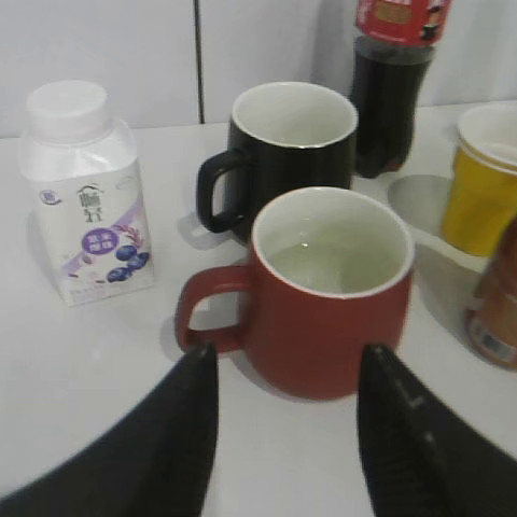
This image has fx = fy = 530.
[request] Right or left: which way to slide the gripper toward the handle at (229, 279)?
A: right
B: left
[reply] B
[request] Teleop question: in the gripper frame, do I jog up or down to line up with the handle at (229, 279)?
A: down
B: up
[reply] A
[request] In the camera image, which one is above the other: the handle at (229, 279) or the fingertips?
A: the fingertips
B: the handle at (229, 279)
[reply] B
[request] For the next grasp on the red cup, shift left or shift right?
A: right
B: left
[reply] A
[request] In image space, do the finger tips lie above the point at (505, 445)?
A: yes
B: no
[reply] A
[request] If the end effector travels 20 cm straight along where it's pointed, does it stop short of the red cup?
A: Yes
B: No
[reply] B
